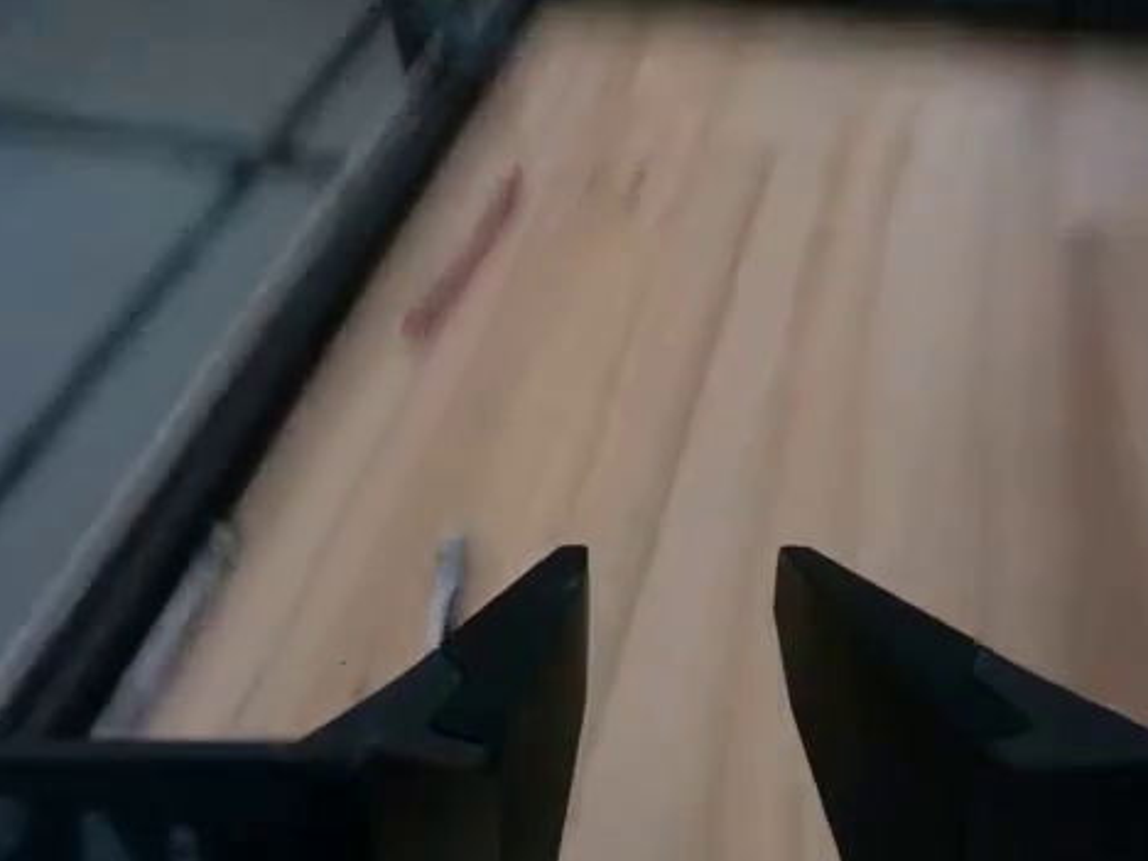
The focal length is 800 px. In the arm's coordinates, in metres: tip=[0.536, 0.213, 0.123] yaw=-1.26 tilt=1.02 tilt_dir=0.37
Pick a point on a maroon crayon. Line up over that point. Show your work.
Maroon crayon: at (459, 251)
Where the gripper would land: (714, 808)
Offset right in the picture ≈ -0.087 m
Offset up in the picture ≈ 0.210 m
Picture right, in the arm's axes = (cos(yaw), sin(yaw)) = (cos(-1.26), sin(-1.26)) = (0.306, -0.952)
Picture up, in the arm's axes = (-sin(yaw), cos(yaw)) = (0.952, 0.306)
Move = offset right × picture right + offset up × picture up = -0.087 × (0.306, -0.952) + 0.210 × (0.952, 0.306) = (0.173, 0.147) m
Goal = tip + move = (0.536, 0.213) + (0.173, 0.147) = (0.709, 0.360) m
Distance to move = √(0.173² + 0.147²) = 0.227 m
Lined up before moving (within 0.02 m)? 0.227 ≥ 0.02, so no
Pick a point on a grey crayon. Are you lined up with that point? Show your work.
Grey crayon: at (450, 582)
Where the gripper would land: (714, 808)
Offset right in the picture ≈ -0.075 m
Offset up in the picture ≈ 0.065 m
Picture right, in the arm's axes = (cos(yaw), sin(yaw)) = (cos(-1.26), sin(-1.26)) = (0.306, -0.952)
Picture up, in the arm's axes = (-sin(yaw), cos(yaw)) = (0.952, 0.306)
Move = offset right × picture right + offset up × picture up = -0.075 × (0.306, -0.952) + 0.065 × (0.952, 0.306) = (0.039, 0.091) m
Goal = tip + move = (0.536, 0.213) + (0.039, 0.091) = (0.575, 0.304) m
Distance to move = √(0.039² + 0.091²) = 0.099 m
Lined up (within 0.02 m)? 0.099 ≥ 0.02, so no
